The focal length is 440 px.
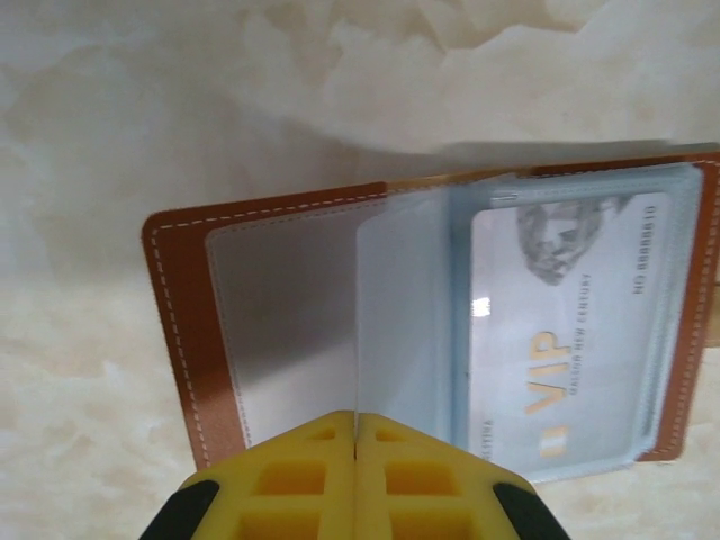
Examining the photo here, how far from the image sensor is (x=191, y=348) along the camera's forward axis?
5.07 inches

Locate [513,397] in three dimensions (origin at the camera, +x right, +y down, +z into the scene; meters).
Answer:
(0.048, 0.037, 0.132)

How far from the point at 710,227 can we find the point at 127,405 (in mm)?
188

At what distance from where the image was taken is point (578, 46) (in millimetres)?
115

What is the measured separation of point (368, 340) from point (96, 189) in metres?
0.09

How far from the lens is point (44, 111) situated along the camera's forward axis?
0.382 feet

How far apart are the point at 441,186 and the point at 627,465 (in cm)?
11.4

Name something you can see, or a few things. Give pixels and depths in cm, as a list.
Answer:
- card holder (181, 339): 12.8 cm

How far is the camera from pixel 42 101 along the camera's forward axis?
4.55 inches

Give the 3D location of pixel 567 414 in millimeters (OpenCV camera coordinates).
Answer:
(67, 44, 136)

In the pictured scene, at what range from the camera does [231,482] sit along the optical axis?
0.06m

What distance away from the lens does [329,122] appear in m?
0.12

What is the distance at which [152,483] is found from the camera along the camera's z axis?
0.16 meters

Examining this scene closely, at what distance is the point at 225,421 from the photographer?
0.14 meters

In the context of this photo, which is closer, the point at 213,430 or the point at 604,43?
the point at 604,43

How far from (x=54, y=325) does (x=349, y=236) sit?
0.317ft
